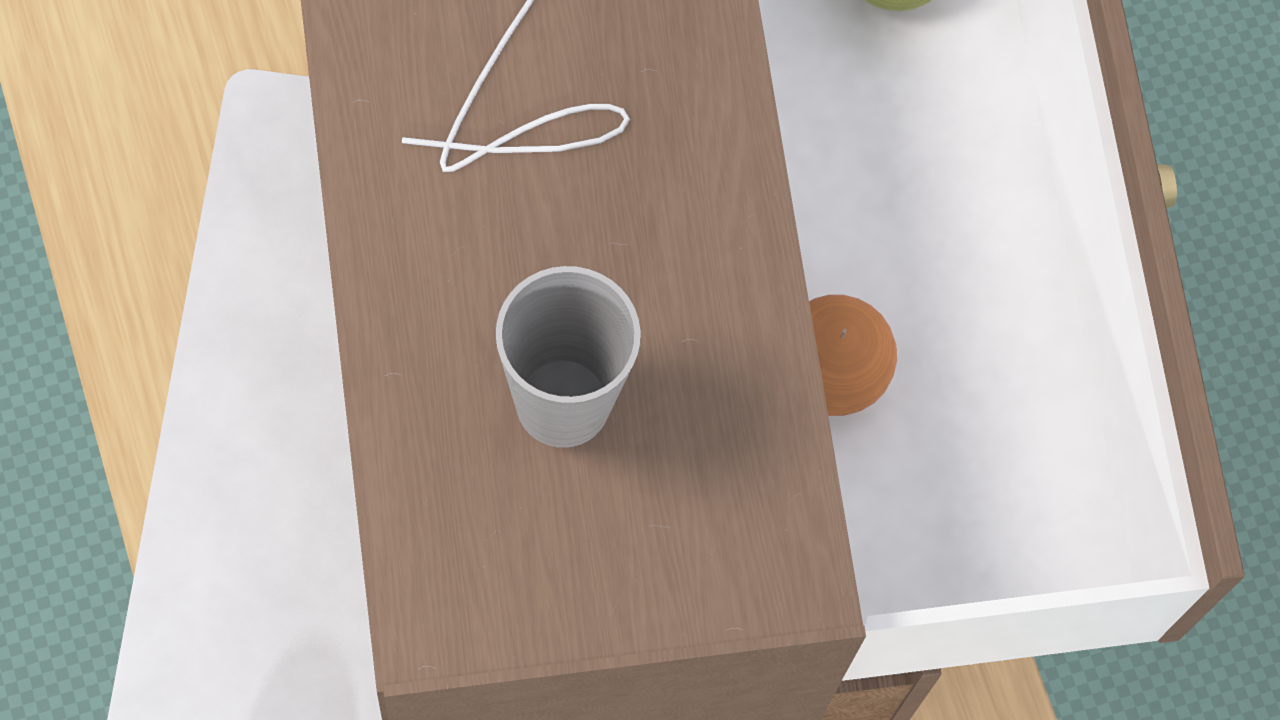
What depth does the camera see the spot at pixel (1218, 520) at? 146cm
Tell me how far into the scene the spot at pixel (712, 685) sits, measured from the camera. 149cm
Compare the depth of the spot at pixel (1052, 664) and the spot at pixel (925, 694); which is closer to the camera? the spot at pixel (925, 694)
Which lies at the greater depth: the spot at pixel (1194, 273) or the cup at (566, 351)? the spot at pixel (1194, 273)
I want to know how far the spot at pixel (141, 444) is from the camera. 178cm
